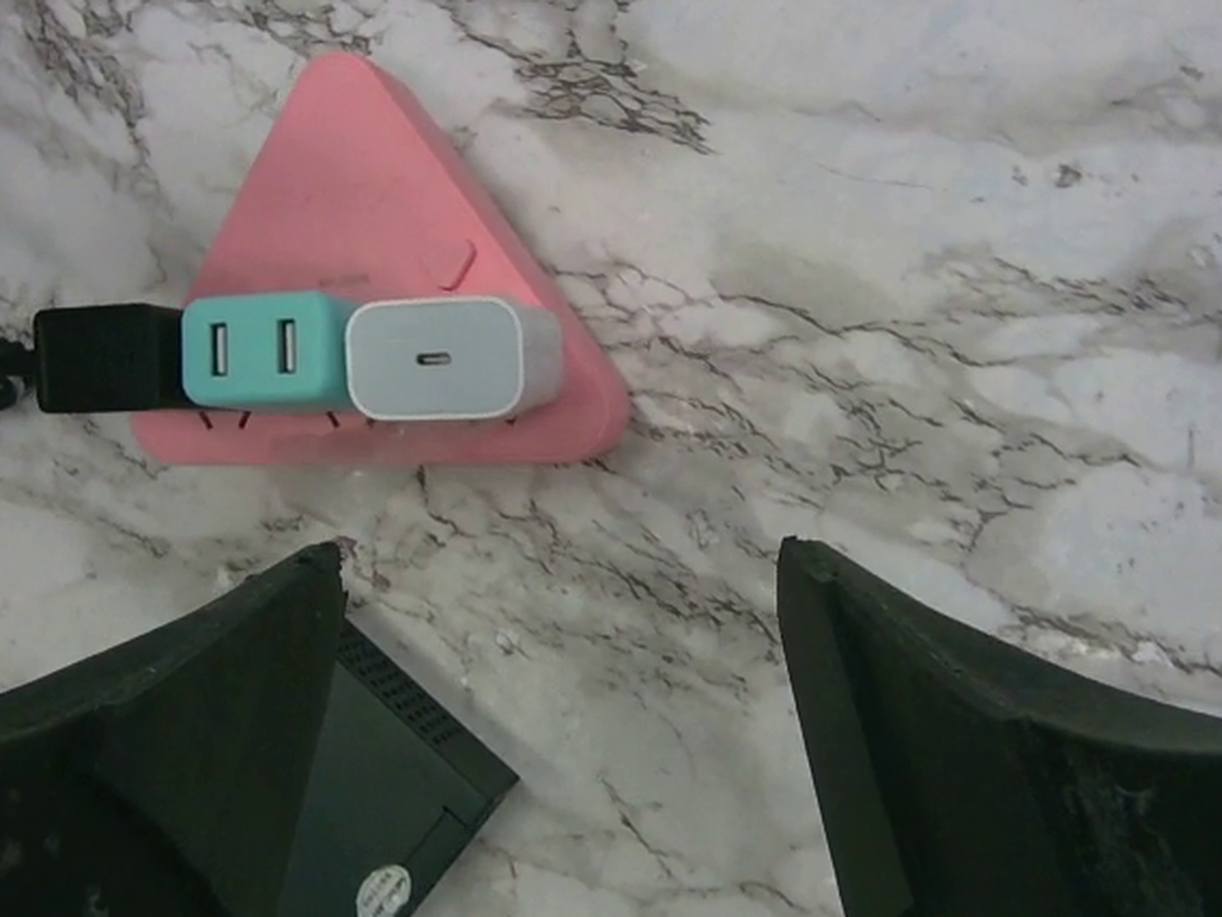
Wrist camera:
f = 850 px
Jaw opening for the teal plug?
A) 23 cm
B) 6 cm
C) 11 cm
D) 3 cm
D) 3 cm
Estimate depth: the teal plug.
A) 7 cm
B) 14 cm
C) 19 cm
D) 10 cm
C) 19 cm
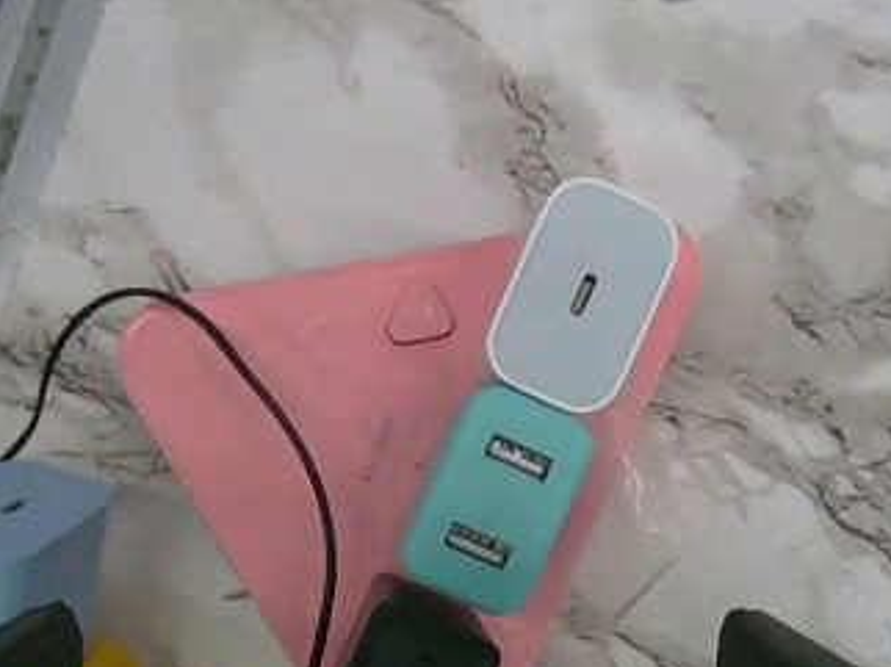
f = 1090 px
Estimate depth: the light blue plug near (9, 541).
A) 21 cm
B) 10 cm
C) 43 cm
A) 21 cm
